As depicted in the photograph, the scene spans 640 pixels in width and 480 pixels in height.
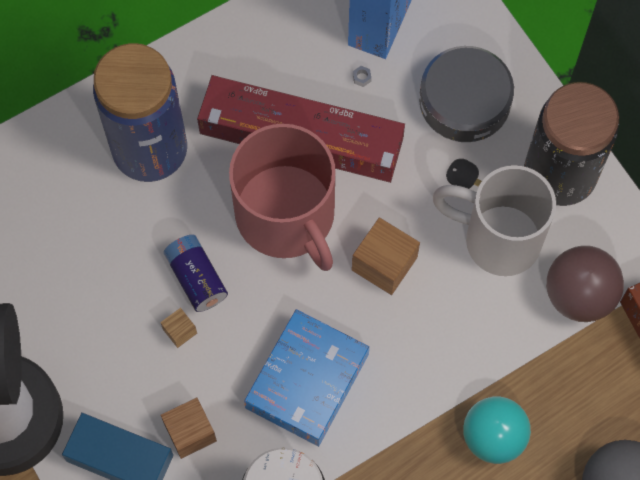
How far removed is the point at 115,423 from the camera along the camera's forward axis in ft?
4.620

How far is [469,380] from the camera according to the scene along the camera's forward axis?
1421mm

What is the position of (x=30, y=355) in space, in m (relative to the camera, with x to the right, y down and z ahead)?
(-0.254, 0.101, 1.429)

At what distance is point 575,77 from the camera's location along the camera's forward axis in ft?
7.309

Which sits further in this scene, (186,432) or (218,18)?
(218,18)

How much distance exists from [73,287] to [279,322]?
18.6 centimetres

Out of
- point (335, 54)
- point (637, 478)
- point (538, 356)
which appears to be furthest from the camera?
point (335, 54)

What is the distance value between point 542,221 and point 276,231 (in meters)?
0.237

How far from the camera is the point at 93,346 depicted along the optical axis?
4.696 feet

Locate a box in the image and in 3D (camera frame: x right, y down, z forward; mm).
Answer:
(115,451), at (-172, 178, 1369)

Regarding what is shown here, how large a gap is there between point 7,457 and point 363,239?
355 millimetres

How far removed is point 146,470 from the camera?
1364 millimetres

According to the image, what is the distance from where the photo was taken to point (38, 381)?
1385mm

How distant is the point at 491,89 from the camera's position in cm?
147.6

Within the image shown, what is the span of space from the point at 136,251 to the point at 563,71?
125.4 cm

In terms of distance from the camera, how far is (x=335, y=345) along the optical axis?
1.402 metres

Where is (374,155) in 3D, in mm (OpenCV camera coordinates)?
(49, -75, 1453)

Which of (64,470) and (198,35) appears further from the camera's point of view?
(198,35)
